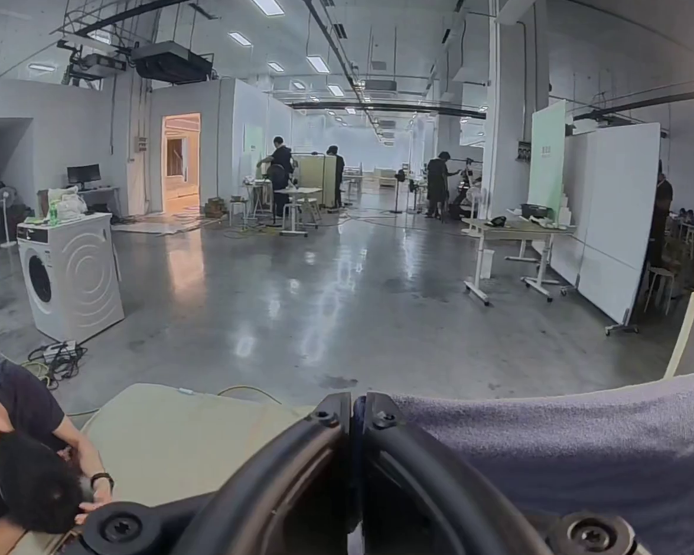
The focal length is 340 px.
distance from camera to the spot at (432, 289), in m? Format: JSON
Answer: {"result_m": 3.35}
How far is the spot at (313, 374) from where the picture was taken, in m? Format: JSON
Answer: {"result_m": 1.94}
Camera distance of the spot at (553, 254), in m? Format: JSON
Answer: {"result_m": 3.86}
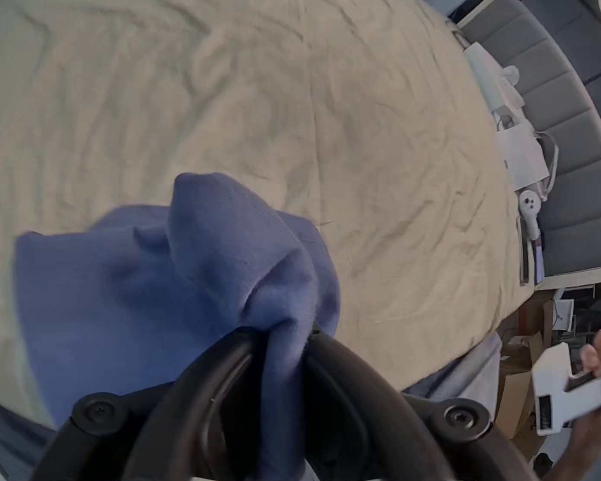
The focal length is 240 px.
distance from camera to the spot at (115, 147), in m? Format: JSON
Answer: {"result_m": 0.14}
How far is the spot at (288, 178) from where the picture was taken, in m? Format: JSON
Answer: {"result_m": 0.20}
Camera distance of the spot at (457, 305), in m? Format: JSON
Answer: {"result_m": 0.28}
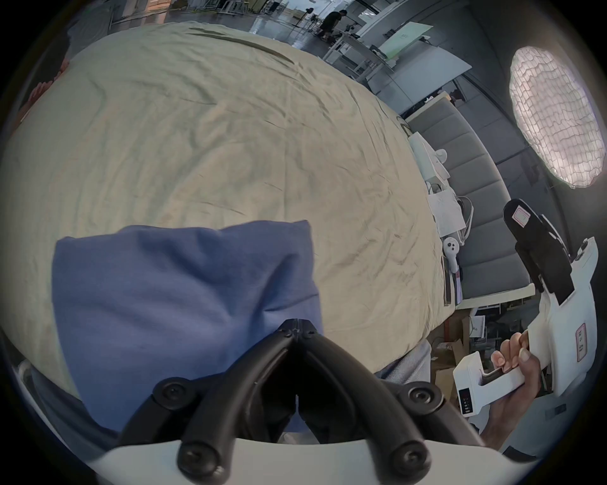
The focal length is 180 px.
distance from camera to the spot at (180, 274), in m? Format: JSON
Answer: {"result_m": 0.12}
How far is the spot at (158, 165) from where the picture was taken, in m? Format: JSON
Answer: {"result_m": 0.14}
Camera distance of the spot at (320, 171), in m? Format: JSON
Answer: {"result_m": 0.27}
